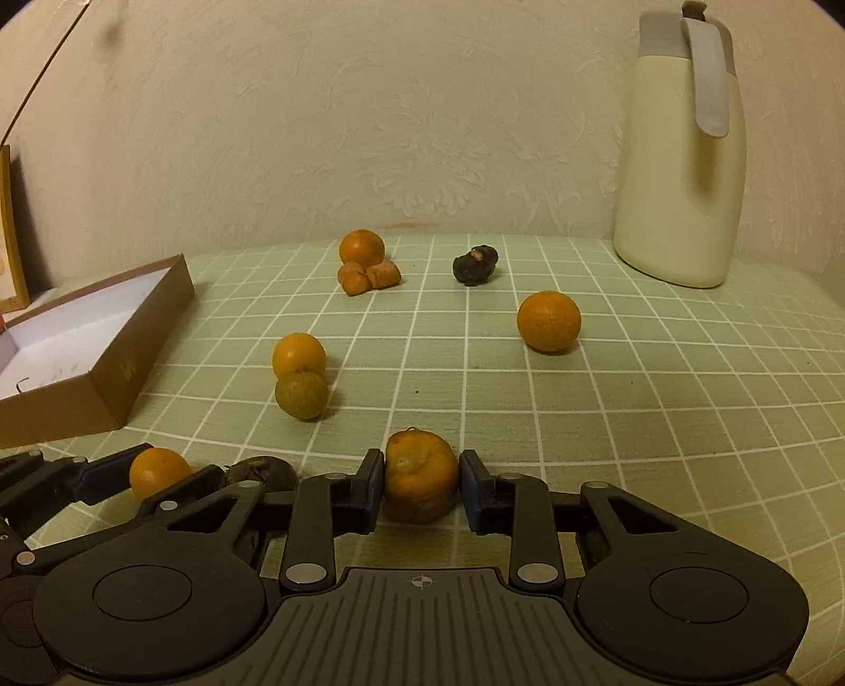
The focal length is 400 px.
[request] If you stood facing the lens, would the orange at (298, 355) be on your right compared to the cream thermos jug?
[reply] Yes.
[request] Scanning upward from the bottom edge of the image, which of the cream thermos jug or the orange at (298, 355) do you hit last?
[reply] The cream thermos jug.
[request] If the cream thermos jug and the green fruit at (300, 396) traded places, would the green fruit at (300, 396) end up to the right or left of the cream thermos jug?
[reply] Right.
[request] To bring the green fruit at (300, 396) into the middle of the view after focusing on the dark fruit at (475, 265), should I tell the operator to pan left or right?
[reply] Left.
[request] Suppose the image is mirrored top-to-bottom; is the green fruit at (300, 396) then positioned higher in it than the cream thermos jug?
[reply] Yes.
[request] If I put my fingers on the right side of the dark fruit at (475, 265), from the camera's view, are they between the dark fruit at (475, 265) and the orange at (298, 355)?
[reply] No.
